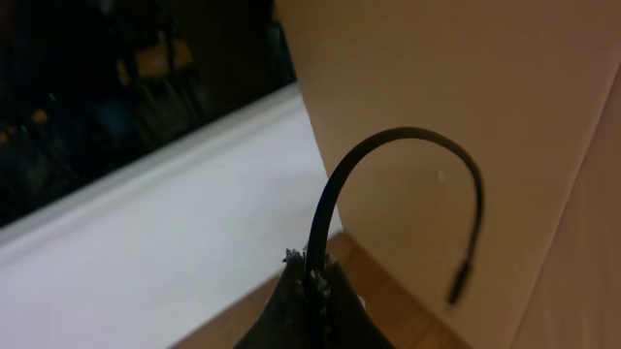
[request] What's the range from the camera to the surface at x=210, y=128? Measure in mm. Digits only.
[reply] 530
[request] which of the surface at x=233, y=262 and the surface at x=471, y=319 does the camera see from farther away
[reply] surface at x=233, y=262
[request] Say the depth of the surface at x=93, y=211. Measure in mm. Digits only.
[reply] 458
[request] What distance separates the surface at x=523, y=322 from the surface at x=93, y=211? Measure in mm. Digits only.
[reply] 606
